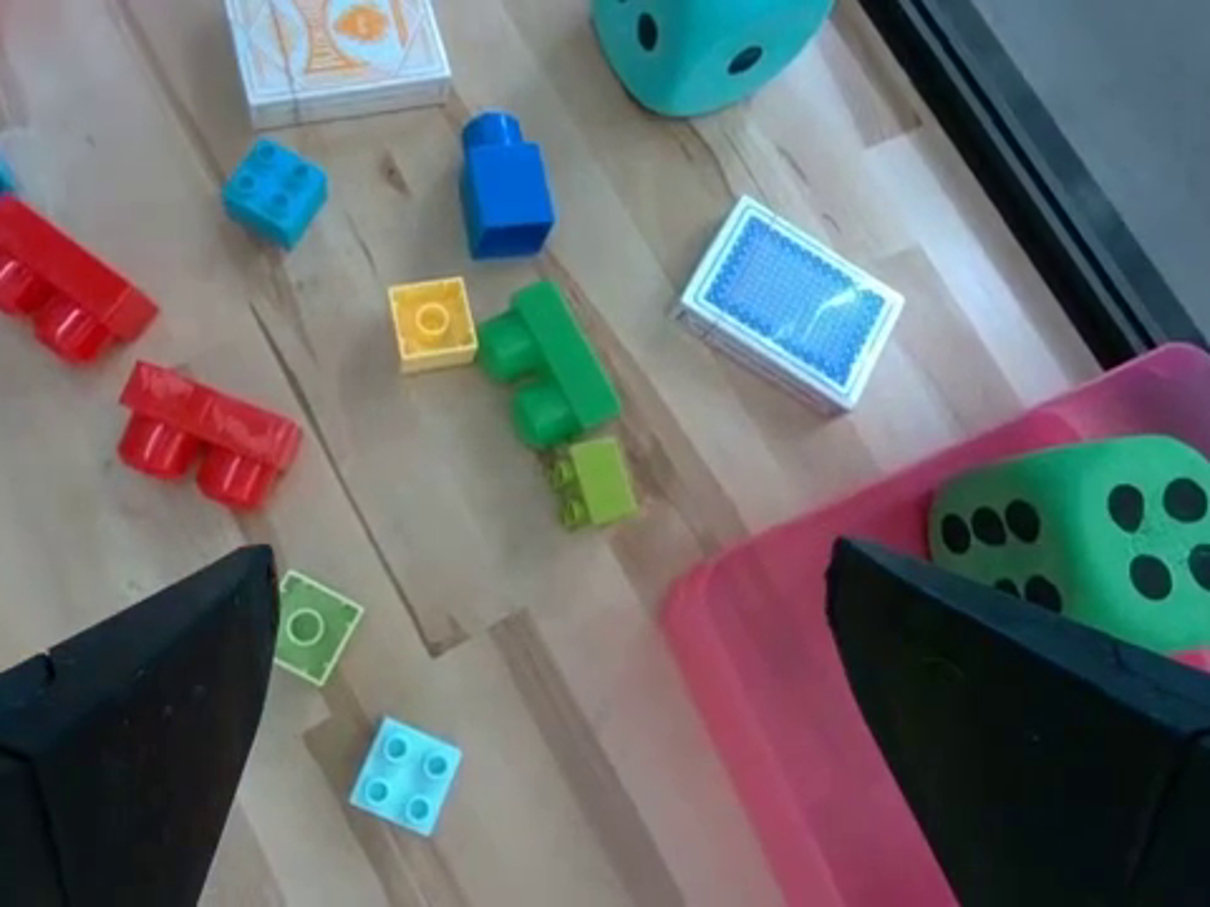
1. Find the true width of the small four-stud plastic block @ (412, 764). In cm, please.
3.2 cm
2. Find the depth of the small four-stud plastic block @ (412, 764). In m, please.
0.300 m
